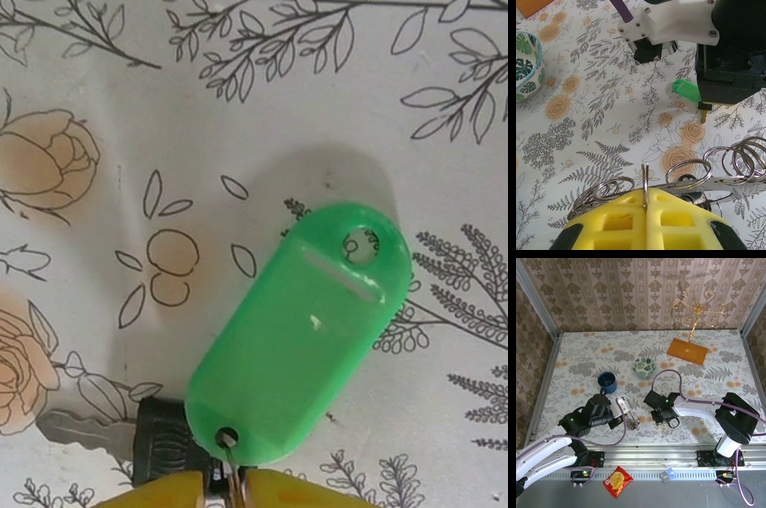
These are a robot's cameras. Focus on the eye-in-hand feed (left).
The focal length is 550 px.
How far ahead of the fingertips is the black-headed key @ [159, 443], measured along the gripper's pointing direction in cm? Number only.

0.8

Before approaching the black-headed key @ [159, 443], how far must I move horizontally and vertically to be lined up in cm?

1.2 to the left and 0.5 up

